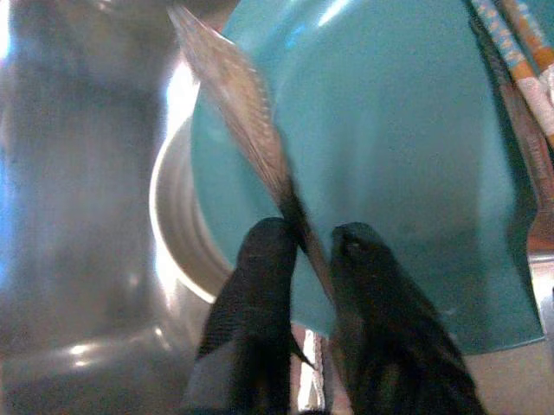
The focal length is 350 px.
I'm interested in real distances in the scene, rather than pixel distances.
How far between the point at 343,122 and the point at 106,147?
21.3 centimetres

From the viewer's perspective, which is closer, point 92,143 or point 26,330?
point 26,330

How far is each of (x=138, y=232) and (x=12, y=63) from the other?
15.4 centimetres

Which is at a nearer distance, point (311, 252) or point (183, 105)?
point (311, 252)

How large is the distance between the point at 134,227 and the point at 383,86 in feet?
0.787

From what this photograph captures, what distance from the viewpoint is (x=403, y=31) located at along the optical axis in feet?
0.532

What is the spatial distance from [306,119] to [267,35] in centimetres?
5.6

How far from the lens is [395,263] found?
76 mm

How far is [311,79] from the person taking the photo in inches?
7.65

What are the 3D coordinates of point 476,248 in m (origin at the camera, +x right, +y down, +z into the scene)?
(0.071, 0.015, 0.126)

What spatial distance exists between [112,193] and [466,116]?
272 mm

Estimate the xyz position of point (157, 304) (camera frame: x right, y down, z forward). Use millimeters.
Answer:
(-105, 84, 304)

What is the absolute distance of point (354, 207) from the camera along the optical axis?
0.167 metres

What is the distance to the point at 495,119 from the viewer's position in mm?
130

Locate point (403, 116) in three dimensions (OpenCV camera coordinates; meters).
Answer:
(0.056, -0.042, 0.157)

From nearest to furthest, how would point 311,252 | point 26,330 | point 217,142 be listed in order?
point 311,252
point 217,142
point 26,330

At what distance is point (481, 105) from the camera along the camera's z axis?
13.4 cm

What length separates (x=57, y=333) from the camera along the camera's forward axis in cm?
26.0

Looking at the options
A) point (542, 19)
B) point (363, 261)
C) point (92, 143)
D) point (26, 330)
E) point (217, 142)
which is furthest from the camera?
point (92, 143)

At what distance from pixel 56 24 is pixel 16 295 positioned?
201mm

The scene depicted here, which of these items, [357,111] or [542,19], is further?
[357,111]

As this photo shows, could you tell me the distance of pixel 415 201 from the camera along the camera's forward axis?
0.148 meters

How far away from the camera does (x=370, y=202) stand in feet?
0.532
